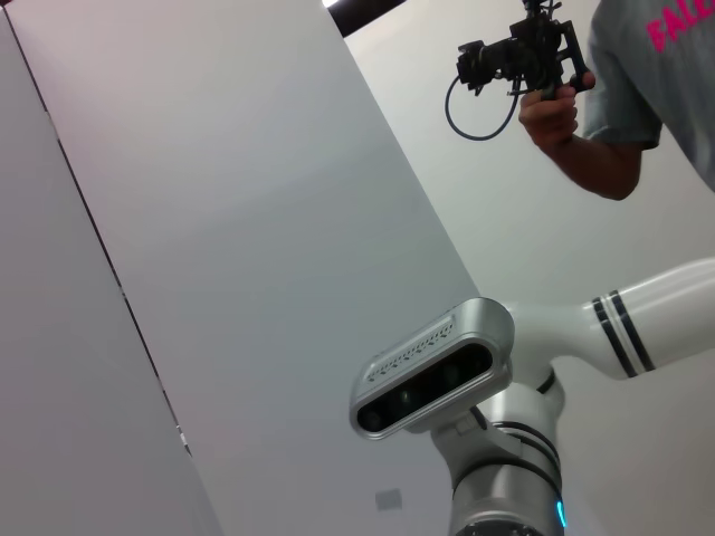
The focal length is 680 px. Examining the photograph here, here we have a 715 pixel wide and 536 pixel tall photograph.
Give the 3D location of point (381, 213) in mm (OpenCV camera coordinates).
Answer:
(38, -71, 834)

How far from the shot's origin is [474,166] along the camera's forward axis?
2.846 metres

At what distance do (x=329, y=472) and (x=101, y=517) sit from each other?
0.847ft

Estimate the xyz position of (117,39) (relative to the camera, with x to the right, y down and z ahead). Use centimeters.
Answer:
(-31.6, -31.5, 93.4)

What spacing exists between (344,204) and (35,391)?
1.313 ft

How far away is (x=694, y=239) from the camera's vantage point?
233.4 cm

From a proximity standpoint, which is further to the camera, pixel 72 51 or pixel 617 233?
pixel 617 233

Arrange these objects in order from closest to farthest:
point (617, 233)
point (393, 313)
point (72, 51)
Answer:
point (393, 313)
point (72, 51)
point (617, 233)

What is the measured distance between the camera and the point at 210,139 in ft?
2.916

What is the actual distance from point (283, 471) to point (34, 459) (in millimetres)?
292

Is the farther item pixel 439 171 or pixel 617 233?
pixel 439 171

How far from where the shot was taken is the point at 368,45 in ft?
10.613

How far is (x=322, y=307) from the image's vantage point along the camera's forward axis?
2.727 ft

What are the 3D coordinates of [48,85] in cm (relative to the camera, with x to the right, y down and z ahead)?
(-41.3, -25.5, 94.3)

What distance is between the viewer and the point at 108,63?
0.932 m

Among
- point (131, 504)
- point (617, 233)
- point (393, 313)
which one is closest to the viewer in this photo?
point (131, 504)

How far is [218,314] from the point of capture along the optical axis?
856 mm

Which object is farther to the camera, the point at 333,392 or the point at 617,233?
the point at 617,233

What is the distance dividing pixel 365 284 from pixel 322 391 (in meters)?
0.139

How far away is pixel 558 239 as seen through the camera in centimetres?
259.0

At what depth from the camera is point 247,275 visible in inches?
33.66

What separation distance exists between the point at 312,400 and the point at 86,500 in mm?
271

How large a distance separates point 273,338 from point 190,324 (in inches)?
4.34
